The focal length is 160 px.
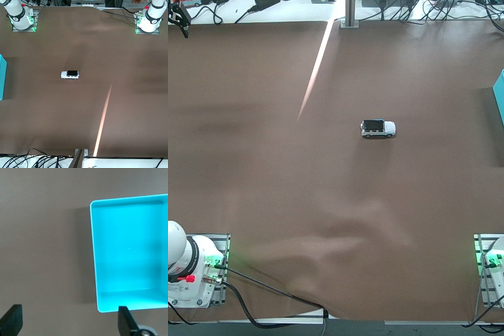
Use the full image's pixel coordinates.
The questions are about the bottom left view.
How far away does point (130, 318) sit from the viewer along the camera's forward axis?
125 millimetres

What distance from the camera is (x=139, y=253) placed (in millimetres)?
546

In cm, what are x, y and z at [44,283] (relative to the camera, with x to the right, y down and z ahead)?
(-13.7, 10.9, 57.3)

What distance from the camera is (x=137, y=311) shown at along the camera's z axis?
601mm

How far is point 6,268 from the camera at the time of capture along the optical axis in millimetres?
560

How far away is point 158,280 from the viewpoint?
0.571 meters

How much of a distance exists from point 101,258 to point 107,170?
271 millimetres

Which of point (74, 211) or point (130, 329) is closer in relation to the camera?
point (130, 329)

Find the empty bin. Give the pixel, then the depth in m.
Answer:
(137, 257), 0.550 m

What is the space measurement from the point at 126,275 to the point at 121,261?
0.190 feet

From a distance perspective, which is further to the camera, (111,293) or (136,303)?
(111,293)

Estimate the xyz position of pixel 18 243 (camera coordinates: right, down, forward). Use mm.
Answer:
(-215, -29, 538)

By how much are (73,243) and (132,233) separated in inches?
7.62

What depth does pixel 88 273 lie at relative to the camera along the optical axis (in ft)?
1.850

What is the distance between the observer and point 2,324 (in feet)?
0.381

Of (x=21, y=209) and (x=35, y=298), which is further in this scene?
(x=35, y=298)

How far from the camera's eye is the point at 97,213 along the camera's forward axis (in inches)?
20.19

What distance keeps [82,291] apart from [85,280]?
0.039 meters
